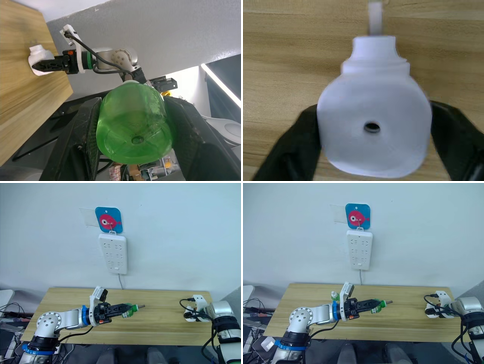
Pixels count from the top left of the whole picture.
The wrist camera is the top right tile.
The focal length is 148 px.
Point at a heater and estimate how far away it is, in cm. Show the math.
Position in the image: (373, 126)
Opposite edges: (318, 100), (431, 111)
Span in the image = √((431 - 318)² + (111 - 100)²) = 114 px
Physical span ≈ 5.7 cm
Distance = focal length · physical span / span in the image = 148 · 5.7 / 114 = 7.4 cm
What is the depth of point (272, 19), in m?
0.106
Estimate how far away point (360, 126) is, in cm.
7.3
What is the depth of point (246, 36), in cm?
11.2
